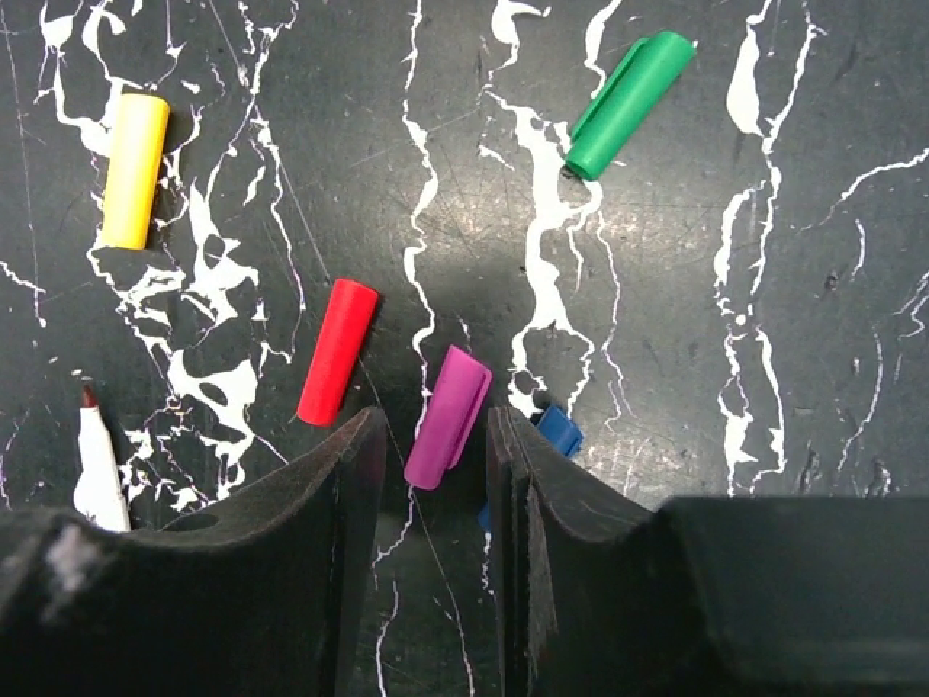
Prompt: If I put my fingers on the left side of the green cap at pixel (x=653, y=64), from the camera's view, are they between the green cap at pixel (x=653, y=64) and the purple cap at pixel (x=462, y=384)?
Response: Yes.

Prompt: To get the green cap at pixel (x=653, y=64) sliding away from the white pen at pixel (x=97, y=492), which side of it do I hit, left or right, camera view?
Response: Left.

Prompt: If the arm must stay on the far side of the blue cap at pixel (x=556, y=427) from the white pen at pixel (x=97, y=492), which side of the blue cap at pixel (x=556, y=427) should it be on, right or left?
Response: Right.

